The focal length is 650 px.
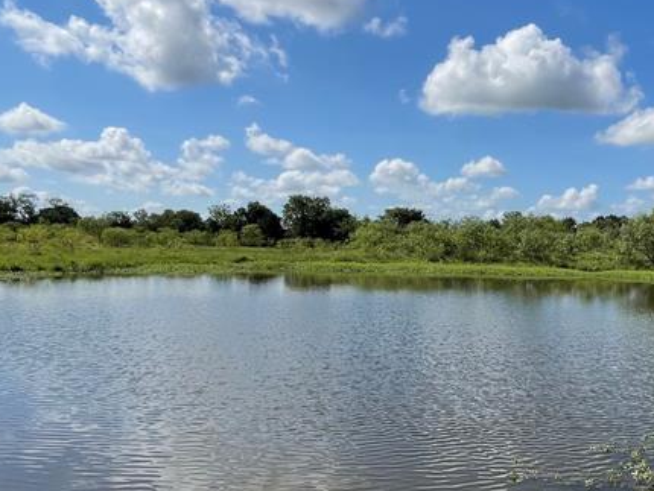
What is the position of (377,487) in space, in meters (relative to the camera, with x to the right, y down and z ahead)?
(0.97, 4.41, 11.34)

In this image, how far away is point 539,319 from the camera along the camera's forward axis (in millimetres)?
34527

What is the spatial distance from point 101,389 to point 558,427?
12203 millimetres

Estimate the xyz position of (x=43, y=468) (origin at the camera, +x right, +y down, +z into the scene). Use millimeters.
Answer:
(-5054, 4235, 12682)

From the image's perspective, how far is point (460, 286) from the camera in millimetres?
59958

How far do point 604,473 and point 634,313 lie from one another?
2816 centimetres

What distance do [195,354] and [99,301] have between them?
19.4 m

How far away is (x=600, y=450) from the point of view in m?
12.9

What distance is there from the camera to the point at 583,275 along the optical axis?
239 feet

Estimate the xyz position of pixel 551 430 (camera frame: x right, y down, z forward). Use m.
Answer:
(5.33, 4.43, 14.34)

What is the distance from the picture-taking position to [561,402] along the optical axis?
1683 cm

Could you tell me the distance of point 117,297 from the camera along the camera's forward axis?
44.7 m

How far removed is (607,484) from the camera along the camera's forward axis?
1110 cm

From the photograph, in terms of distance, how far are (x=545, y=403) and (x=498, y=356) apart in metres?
6.95

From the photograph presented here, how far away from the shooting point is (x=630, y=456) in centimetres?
1251

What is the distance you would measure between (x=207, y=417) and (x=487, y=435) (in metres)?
6.70

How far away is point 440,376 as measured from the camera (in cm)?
2023
